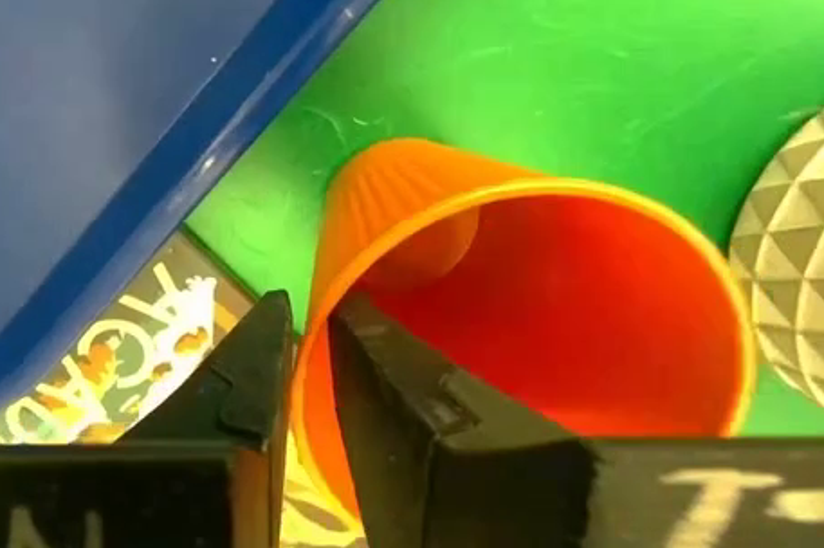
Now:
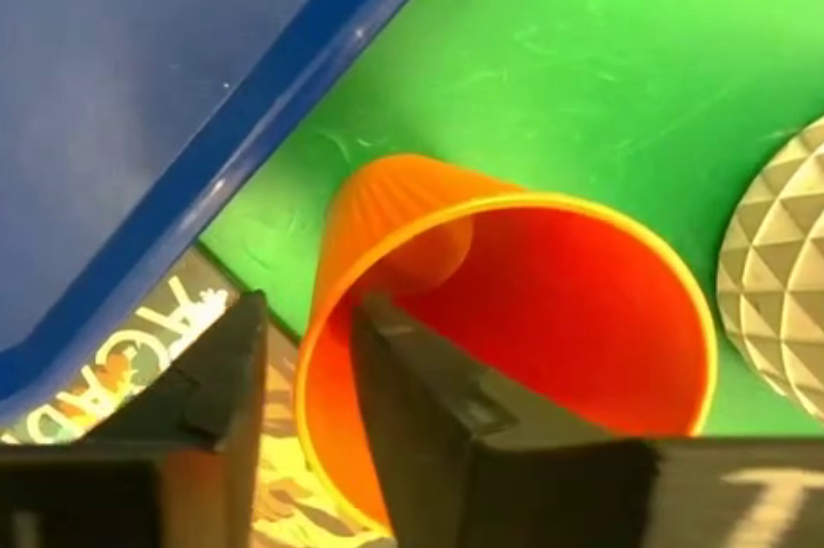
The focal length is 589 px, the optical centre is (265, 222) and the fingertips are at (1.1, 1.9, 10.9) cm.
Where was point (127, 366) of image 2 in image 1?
[110, 357]
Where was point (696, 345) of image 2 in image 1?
[730, 337]
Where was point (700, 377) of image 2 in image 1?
[734, 373]
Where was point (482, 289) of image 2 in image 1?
[487, 277]
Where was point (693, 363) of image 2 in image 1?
[726, 357]
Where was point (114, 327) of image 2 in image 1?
[96, 316]
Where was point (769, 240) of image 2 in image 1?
[785, 226]
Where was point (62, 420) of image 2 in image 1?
[43, 414]
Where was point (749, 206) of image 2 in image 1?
[763, 190]
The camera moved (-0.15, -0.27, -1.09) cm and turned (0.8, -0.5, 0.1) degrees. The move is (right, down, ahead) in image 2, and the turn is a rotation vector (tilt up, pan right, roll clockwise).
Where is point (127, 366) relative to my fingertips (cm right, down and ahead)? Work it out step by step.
In image 1: (110, 357)
Lens distortion: small, but there's too little parallax to triangulate reliably
Estimated depth ≈ 22.9 cm
Right of the camera = (x − centre x) × depth ÷ focal length = (127 − 265) × 22.9 ÷ 589 = -5.4 cm
Down from the camera = (y − centre y) × depth ÷ focal length = (366 − 222) × 22.9 ÷ 589 = 5.6 cm
From the fingertips = (right, down, depth) − fingertips = (-5.4, 5.6, 22.9) − (1.1, 1.9, 10.9) = (-6.5, 3.7, 12.0) cm
Between the fingers? no
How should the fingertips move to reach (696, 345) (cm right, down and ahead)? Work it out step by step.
In image 1: (730, 337)
Lens distortion: small
Without the rotation = (730, 337) rotated by (-0.8, 0.5, -0.1) degrees = (740, 346)
Parallax in x = 740 − 696 = 44 px
Pixels from centre = 740 − 265 = 475 px
Depth = (focal length × move right − pixels from centre × move ahead) ÷ parallax = (589 × (-0.15) − 475 × (-1.09)) ÷ 44 = (-88.35 − (-517.75)) ÷ 44 = 429.4 ÷ 44 = 9.8 cm
Right of the camera ≈ 7.3 cm
Down from the camera ≈ 2.1 cm
From the fingertips = (right, down, depth) − fingertips = (7.3, 2.1, 9.8) − (1.1, 1.9, 10.9) = (6.2, 0.2, -1.1) cm
Between the fingers? no
